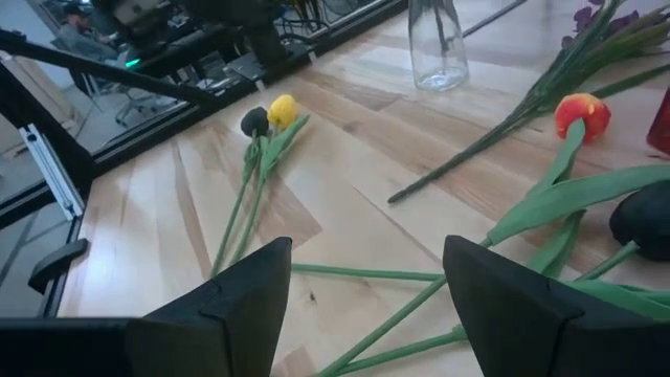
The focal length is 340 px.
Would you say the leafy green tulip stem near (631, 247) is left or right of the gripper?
Easy: right.
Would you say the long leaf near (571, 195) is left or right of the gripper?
Easy: right.
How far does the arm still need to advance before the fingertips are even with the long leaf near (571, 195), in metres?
Roughly 0.070 m ahead of the tips.
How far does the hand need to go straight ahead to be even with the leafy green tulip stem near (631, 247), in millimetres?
Around 45 mm forward.
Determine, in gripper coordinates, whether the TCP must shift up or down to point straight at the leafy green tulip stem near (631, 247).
You'd move down.
